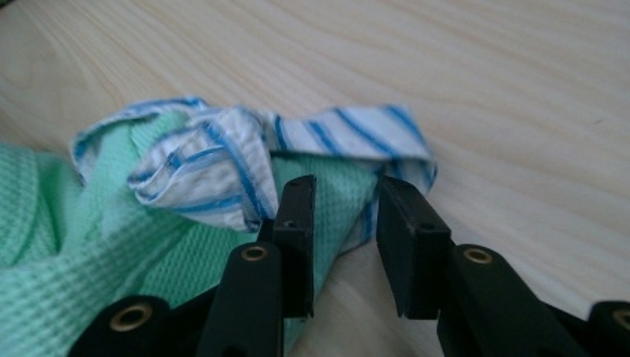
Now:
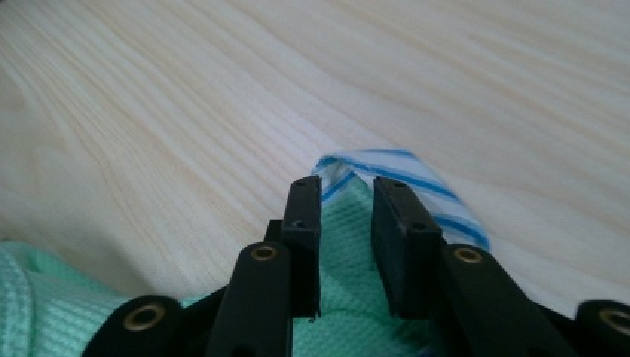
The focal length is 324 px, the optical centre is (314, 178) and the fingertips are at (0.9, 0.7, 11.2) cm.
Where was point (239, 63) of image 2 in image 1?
[236, 20]
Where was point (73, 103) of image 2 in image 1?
[95, 54]
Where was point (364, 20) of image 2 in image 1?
out of view
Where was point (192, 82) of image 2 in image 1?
[194, 36]
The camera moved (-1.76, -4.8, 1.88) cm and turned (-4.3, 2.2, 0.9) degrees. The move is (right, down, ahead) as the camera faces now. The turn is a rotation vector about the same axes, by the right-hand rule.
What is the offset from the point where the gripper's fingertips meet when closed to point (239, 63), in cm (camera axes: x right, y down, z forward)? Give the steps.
Same point in image 1: (236, 20)
Lens distortion: small
Corrected for the turn = (236, 20) rotated by (4.3, -2.2, -0.9) degrees = (216, -12)
Shift in y = -12 - 63 = -75 px
Pixels from centre = -12 - 178 = -190 px
Depth = (focal length × move down - pixels from centre × move ahead) / shift = (324 × (-4.8) - (-190) × 1.88) / (-75) = (-1555.2 - (-357.2)) / (-75) = -1198 / (-75) = 16.0 cm
Right of the camera = (x - centre x) × depth / focal length = (239 - 314) × 16.0 / 324 = -3.7 cm
Down from the camera = (y - centre y) × depth / focal length = (63 - 178) × 16.0 / 324 = -5.7 cm
From the fingertips = (right, down, depth) - fingertips = (-3.7, -5.7, 16.0) - (0.9, 0.7, 11.2) = (-4.6, -6.4, 4.8) cm
Between the fingers? no
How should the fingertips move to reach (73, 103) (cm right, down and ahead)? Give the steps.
Same point in image 1: (95, 54)
Lens distortion: small
Corrected for the turn = (95, 54) rotated by (4.3, -2.2, -0.9) degrees = (66, 25)
Shift in y = 25 - 103 = -78 px
Pixels from centre = 25 - 178 = -153 px
Depth = (focal length × move down - pixels from centre × move ahead) / shift = (324 × (-4.8) - (-153) × 1.88) / (-78) = (-1555.2 - (-287.64)) / (-78) = -1267.56 / (-78) = 16.3 cm
Right of the camera ≈ -12.3 cm
Down from the camera ≈ -3.8 cm
From the fingertips = (right, down, depth) - fingertips = (-12.3, -3.8, 16.3) - (0.9, 0.7, 11.2) = (-13.2, -4.5, 5.1) cm
Between the fingers? no
